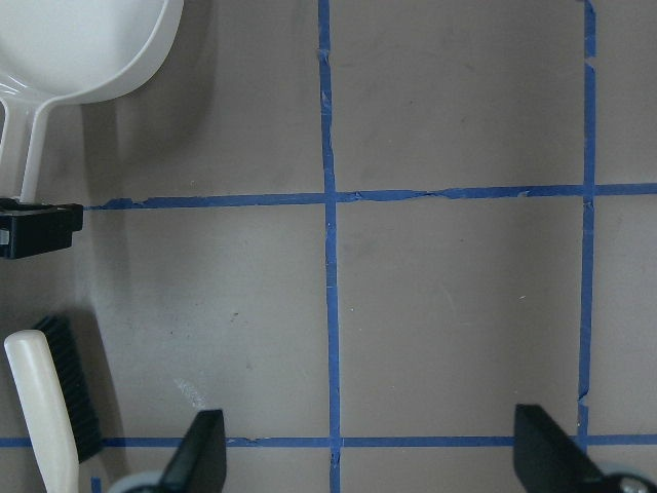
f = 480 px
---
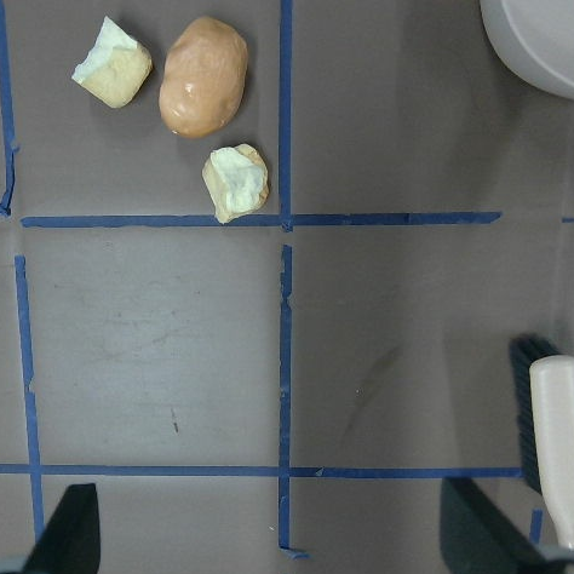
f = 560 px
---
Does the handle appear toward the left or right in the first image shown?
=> left
